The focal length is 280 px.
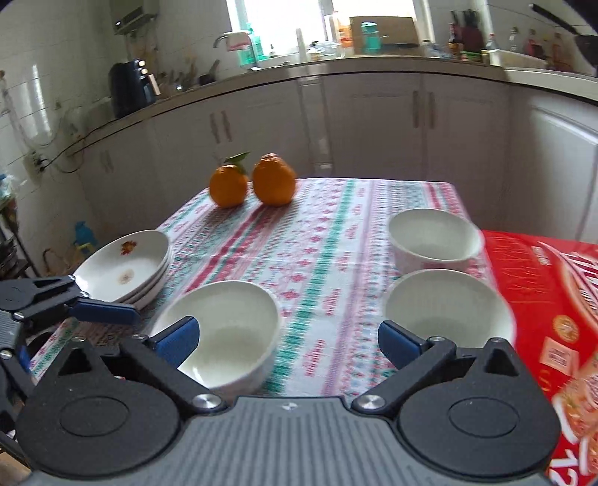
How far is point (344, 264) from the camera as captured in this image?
0.333 metres

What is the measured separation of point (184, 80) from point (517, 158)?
178.6 centimetres

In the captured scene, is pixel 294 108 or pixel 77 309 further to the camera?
pixel 294 108

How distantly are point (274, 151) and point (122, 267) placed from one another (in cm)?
88.5

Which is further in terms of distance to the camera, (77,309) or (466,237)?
(466,237)

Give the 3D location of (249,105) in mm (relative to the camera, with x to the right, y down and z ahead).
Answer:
(-162, -616, 1006)

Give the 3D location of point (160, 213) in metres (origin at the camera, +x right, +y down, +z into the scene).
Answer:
(-0.747, -0.252, 1.477)

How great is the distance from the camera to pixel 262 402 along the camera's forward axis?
0.179ft

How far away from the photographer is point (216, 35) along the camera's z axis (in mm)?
1211

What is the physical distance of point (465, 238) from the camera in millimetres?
268

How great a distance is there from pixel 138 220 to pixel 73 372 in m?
1.767

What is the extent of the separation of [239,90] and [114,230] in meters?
1.356

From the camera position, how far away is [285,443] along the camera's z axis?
0.042 meters

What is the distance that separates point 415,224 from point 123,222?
5.964 ft

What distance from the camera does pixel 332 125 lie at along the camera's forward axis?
3.220ft

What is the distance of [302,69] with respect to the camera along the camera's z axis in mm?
854

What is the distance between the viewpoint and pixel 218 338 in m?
0.240

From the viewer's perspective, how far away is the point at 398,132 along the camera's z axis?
0.925 m

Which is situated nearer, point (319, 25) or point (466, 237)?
point (466, 237)

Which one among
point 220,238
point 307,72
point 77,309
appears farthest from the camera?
point 307,72

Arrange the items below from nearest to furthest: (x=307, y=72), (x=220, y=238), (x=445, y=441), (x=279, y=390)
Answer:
(x=445, y=441) → (x=279, y=390) → (x=220, y=238) → (x=307, y=72)

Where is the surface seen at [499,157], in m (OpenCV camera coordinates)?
(0.841, -0.399, 0.827)

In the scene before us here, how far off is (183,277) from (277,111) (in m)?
0.882
